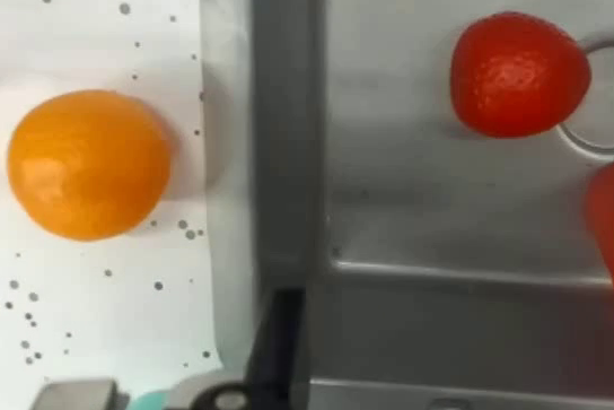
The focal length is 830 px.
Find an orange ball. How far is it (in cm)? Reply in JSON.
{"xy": [87, 157], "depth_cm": 21.1}
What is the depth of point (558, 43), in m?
0.264
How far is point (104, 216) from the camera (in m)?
0.219
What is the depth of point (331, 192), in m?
0.315
